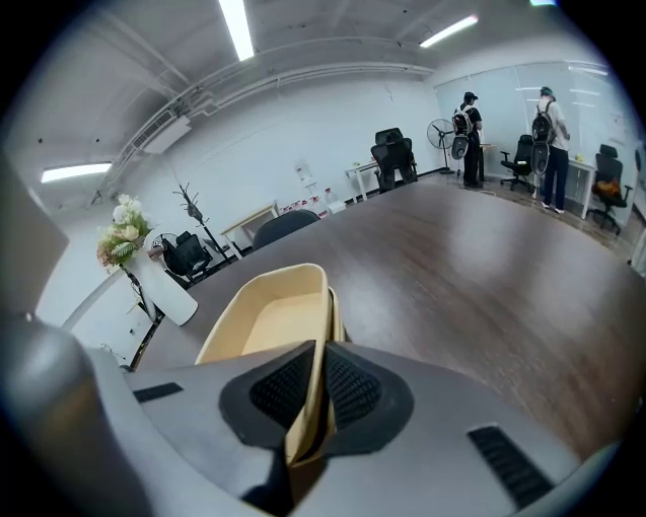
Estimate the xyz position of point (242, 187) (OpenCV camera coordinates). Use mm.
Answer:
(-1529, -1382, 2617)

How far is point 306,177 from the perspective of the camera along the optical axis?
2785 millimetres

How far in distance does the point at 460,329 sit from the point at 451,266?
102mm

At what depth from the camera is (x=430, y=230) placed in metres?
0.266

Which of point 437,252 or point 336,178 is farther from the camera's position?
point 336,178

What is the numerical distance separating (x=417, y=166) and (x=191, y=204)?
458.3cm

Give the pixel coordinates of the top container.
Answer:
(265, 309)

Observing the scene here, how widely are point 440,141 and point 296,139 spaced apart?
11.233ft

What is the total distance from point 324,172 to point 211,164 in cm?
218.0

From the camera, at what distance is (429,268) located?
0.197 metres

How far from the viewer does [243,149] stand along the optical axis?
2332 millimetres

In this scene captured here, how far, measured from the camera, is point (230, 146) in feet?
7.365

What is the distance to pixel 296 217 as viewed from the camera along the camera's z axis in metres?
0.789

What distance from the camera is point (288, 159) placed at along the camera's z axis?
2.585m

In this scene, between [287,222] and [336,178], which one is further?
[336,178]

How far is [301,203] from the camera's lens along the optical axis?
2.807 meters

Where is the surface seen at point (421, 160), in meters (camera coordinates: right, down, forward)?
(2.375, -2.404, 3.020)
